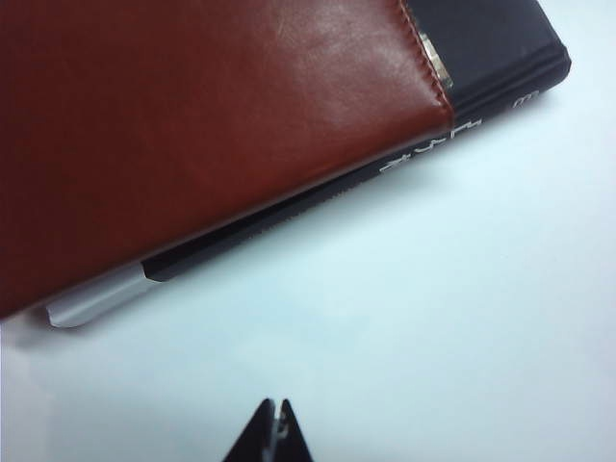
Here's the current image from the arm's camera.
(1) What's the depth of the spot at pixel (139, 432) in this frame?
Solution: It's about 223 millimeters away.
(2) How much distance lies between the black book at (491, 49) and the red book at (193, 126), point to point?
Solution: Estimated: 122 millimeters.
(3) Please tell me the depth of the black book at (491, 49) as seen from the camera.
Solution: 174 millimeters from the camera.
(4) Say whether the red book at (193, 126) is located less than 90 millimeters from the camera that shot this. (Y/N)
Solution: N
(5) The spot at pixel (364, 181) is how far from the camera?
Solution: 199 millimeters, roughly.
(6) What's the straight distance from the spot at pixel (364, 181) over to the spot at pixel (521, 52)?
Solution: 80 millimeters or so.
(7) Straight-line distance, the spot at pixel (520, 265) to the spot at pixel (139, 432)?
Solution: It's about 201 millimeters.
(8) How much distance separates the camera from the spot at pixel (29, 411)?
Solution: Looks like 235 millimeters.
